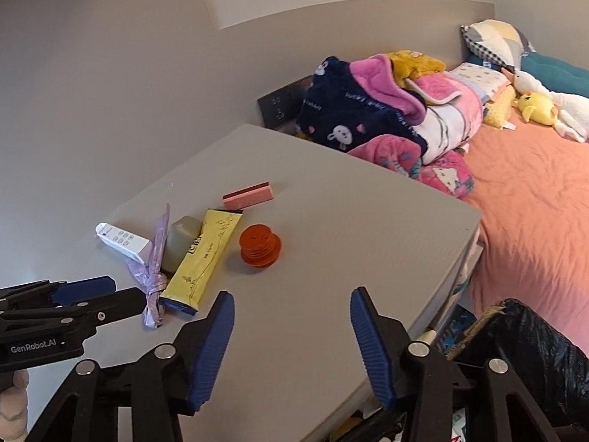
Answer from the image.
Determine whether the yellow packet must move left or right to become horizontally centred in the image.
right
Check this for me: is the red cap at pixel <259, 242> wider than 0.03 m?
yes
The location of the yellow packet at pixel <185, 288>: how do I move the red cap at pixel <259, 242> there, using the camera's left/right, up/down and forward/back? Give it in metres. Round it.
left: 0.08, down: 0.05, back: 0.01
